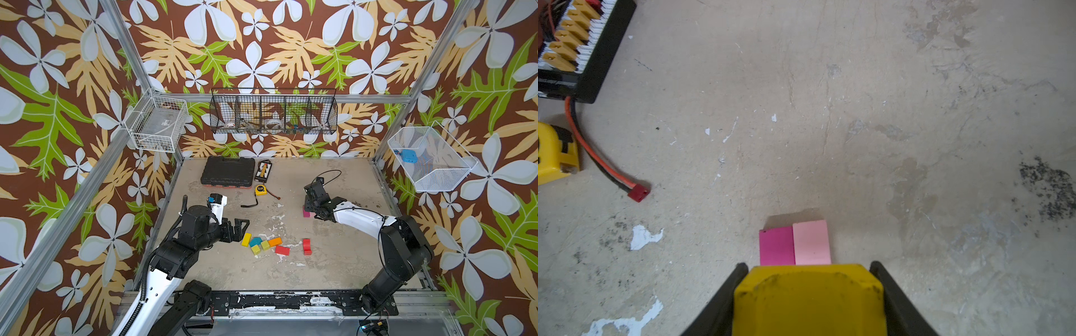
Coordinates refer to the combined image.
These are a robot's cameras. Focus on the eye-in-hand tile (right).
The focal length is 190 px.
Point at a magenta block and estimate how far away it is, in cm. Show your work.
Location: (776, 245)
Opposite edges: (759, 247), (794, 245)
Size in the image = √((794 - 759)² + (247 - 245)²) = 35 px
Actual size ≈ 2.9 cm
Depth = focal length · actual size / size in the image = 190 · 2.9 / 35 = 15.7 cm
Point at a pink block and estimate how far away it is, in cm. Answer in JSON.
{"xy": [811, 243], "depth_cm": 15.5}
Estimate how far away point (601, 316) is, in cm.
16.1
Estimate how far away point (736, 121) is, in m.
0.202
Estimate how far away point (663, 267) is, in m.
0.169
